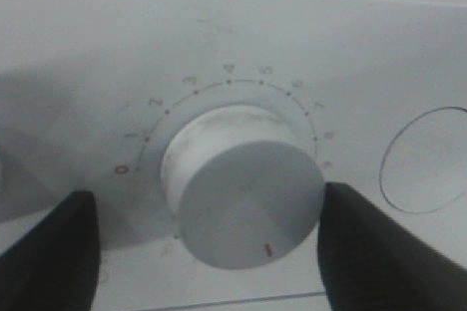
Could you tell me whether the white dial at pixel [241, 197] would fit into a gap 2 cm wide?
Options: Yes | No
No
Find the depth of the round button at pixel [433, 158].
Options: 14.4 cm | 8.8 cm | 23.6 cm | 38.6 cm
14.4 cm
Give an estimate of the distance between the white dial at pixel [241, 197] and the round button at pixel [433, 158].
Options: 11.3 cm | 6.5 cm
6.5 cm
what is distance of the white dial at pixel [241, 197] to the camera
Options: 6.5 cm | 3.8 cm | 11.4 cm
11.4 cm
